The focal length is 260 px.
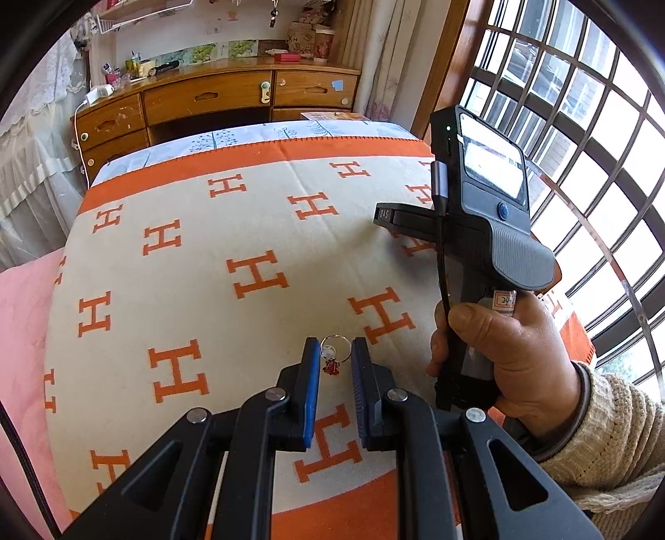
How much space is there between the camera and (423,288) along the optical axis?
23.7 cm

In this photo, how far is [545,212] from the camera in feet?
1.687

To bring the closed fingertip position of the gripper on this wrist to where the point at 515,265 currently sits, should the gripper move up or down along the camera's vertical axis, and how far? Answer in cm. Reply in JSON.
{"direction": "up", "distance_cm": 4.3}

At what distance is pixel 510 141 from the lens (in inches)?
5.42

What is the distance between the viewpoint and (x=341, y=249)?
24.9 cm

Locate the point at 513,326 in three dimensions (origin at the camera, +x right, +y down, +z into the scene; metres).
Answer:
(0.090, 0.022, 0.101)

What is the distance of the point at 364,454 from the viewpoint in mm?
146

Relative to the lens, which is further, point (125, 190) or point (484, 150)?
point (125, 190)

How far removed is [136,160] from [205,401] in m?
0.419

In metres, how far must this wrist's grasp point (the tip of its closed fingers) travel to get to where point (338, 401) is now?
0.062

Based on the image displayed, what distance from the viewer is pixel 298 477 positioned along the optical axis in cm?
13.1

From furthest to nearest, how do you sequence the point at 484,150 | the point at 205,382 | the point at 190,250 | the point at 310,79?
the point at 310,79, the point at 190,250, the point at 205,382, the point at 484,150

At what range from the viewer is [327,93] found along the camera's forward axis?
80.1 cm

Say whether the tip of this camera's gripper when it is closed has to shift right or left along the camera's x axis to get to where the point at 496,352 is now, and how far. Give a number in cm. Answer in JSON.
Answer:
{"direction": "right", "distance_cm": 8.3}

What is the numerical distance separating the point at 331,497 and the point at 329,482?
0.47 inches

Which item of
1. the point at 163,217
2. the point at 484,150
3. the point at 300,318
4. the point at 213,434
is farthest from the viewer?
the point at 163,217

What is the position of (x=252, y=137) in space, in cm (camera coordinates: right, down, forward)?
(-13.6, -25.0, 37.7)

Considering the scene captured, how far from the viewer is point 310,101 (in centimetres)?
81.4

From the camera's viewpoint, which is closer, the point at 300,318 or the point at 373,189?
the point at 300,318

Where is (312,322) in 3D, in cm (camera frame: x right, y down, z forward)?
(-1.4, 3.2, 20.0)

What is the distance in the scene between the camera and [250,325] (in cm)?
19.0

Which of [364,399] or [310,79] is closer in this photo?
[364,399]

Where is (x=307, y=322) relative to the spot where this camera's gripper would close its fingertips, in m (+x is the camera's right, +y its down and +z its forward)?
(-0.018, -0.003, 0.069)

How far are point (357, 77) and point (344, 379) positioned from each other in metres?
1.062

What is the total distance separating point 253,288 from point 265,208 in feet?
0.348

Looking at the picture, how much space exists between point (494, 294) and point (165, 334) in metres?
0.228

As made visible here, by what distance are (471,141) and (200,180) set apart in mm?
312
